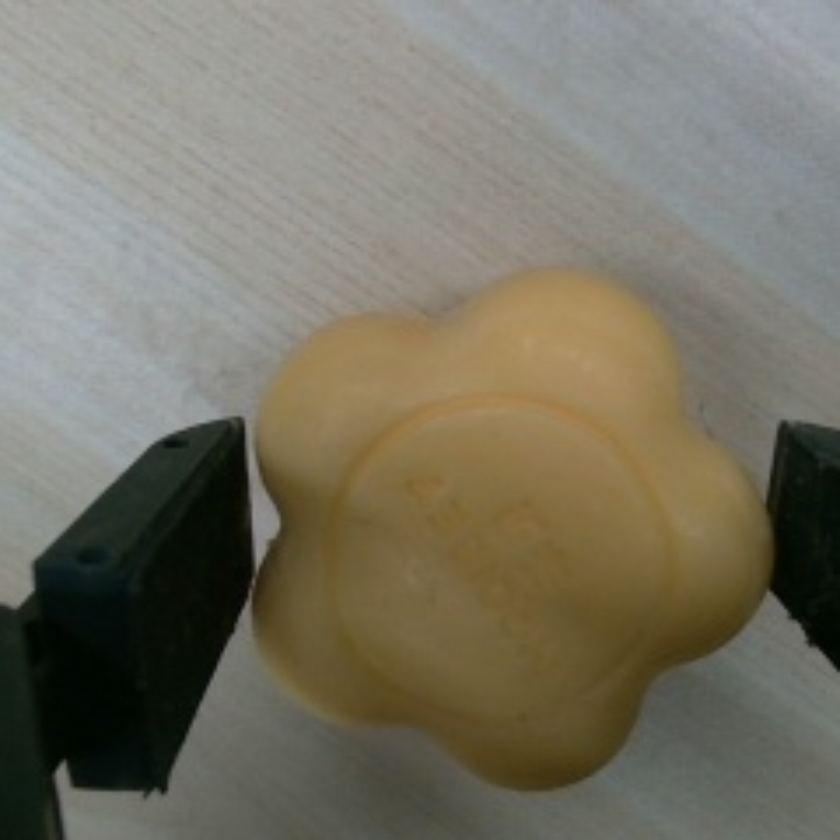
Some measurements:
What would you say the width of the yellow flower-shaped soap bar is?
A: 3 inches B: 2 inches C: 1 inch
B
